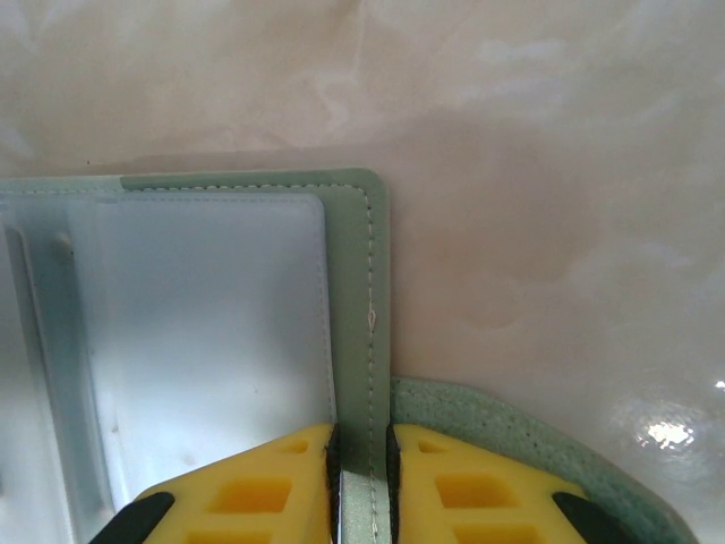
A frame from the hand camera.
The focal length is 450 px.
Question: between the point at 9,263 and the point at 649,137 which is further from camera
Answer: the point at 9,263

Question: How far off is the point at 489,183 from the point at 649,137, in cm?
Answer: ~2.5 centimetres

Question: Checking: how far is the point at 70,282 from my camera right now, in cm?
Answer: ~10.1 centimetres

